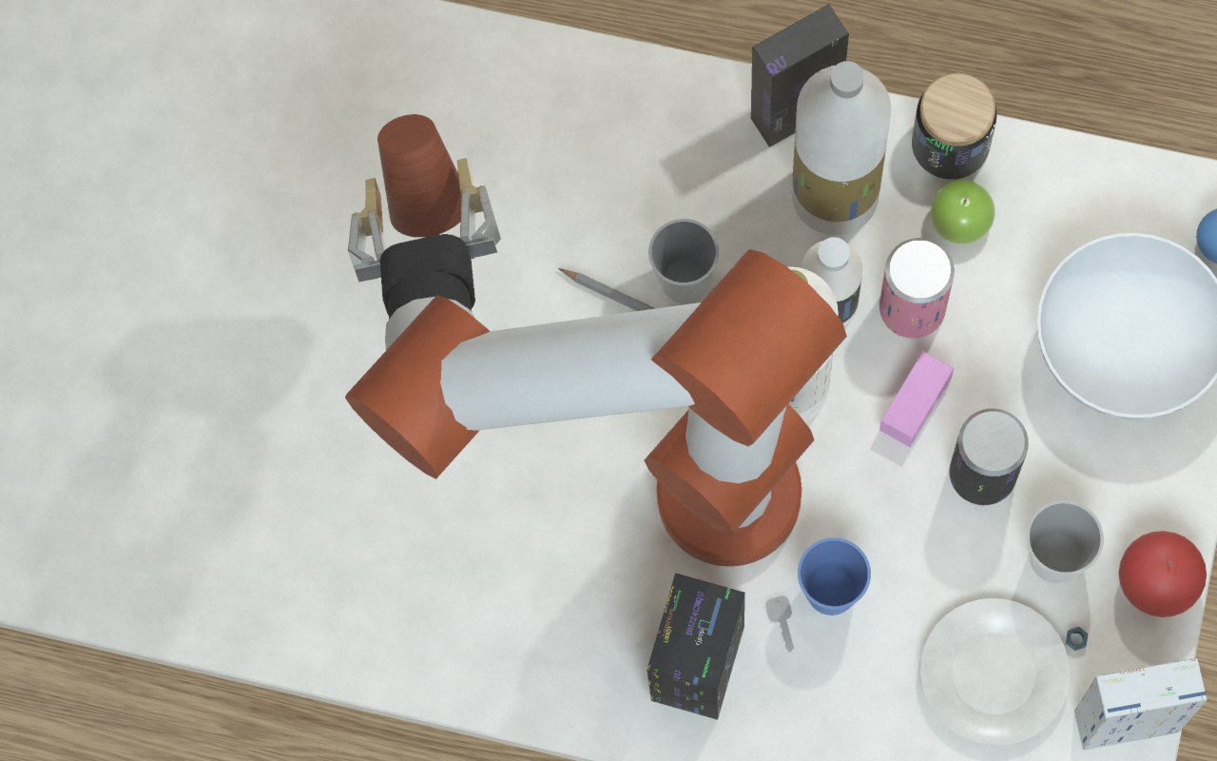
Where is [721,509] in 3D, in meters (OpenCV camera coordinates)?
(0.102, 0.116, 2.672)

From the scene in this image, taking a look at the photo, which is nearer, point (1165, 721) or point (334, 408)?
point (1165, 721)

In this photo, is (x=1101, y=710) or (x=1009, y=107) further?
(x=1009, y=107)

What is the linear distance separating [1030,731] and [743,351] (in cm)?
67.3

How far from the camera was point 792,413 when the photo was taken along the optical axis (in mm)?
2688

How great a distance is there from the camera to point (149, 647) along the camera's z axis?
2.877 meters

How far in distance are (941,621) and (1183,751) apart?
937mm

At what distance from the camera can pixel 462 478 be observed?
291.3 cm

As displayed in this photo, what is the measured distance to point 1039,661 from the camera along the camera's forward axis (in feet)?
9.292

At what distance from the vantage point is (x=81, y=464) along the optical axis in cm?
293.2

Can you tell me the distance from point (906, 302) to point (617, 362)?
52.0 cm

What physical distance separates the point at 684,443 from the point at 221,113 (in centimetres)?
66.9

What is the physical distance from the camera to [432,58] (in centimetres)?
304.0

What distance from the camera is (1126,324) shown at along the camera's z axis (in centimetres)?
292.7

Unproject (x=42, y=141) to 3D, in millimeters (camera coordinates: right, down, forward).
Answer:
(-580, -245, 3030)

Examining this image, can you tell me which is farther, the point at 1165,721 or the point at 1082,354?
the point at 1082,354

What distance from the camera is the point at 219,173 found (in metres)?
3.013
